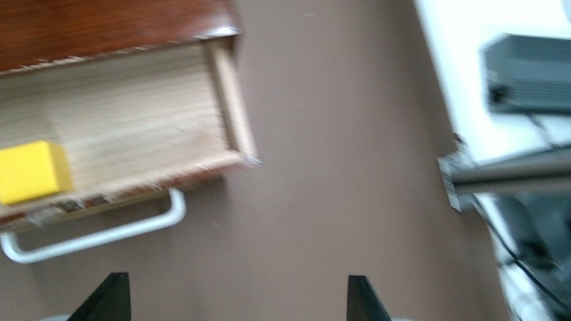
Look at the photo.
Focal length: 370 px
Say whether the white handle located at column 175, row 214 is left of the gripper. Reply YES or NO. YES
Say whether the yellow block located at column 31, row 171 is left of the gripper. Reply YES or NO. YES
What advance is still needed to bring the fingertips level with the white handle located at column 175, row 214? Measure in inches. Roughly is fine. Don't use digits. eight inches
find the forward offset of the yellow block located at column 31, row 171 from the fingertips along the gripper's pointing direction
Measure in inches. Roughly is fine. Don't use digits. seven inches
